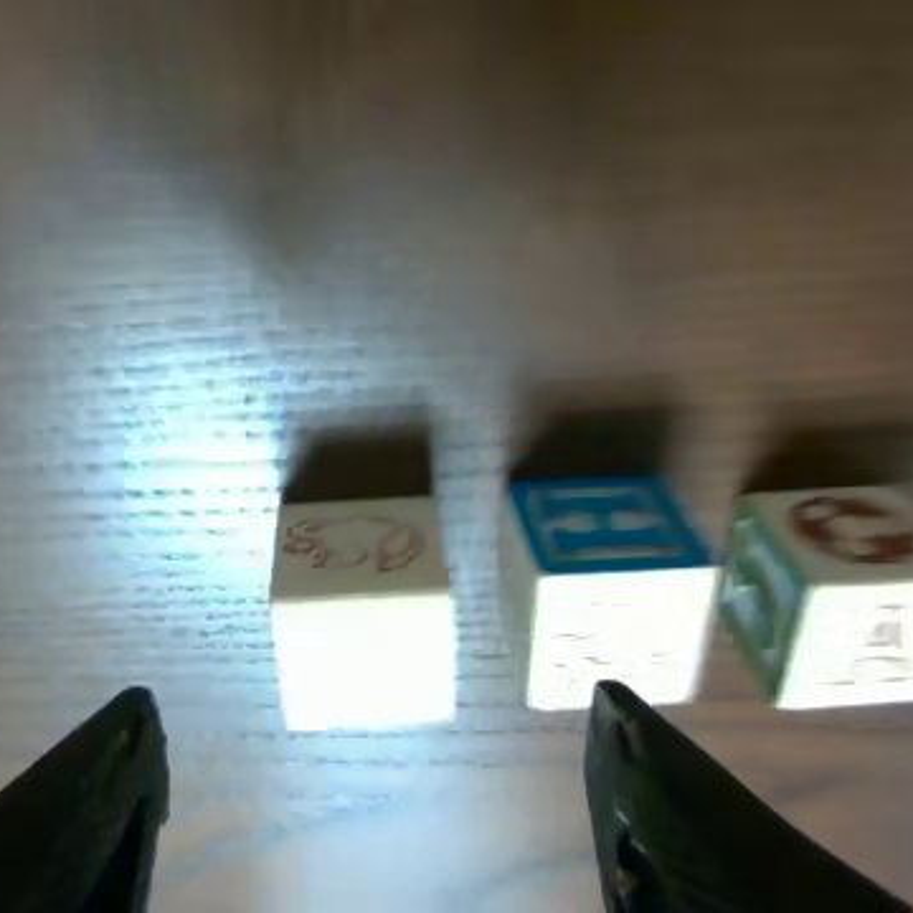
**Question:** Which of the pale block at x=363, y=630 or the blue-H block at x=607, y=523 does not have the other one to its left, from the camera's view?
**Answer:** the pale block

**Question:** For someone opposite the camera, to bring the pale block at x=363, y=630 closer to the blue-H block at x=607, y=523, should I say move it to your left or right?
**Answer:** left

